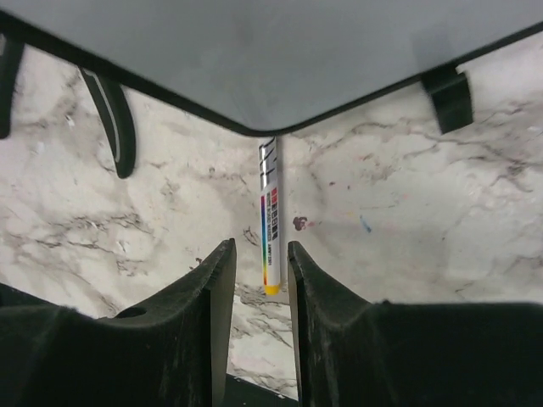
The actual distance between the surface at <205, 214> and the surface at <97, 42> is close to 14cm.
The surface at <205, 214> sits 21cm from the camera.
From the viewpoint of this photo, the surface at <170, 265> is 24cm away.
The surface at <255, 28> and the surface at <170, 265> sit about 19cm from each other.
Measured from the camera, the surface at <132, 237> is 24cm away.
